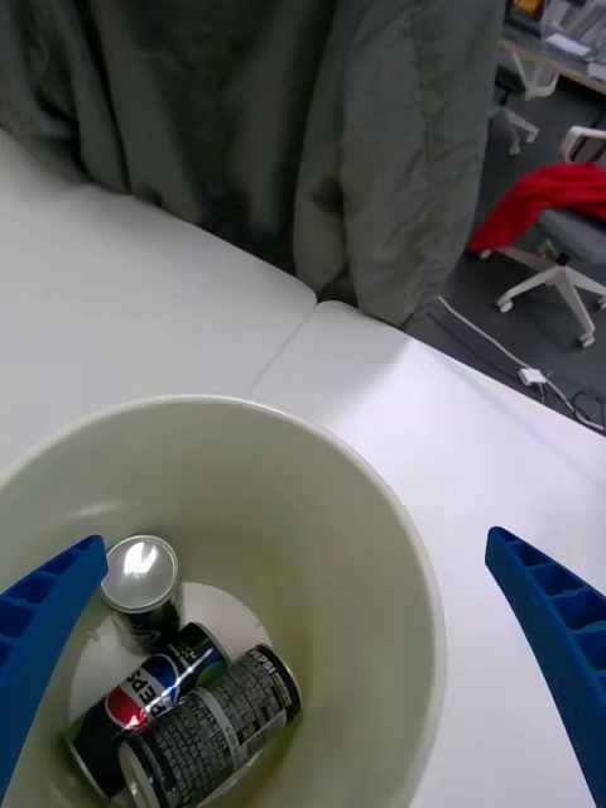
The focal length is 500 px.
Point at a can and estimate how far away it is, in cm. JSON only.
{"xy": [205, 739], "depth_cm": 28.0}
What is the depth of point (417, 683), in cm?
21.0
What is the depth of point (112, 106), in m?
0.62
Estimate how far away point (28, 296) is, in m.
0.57
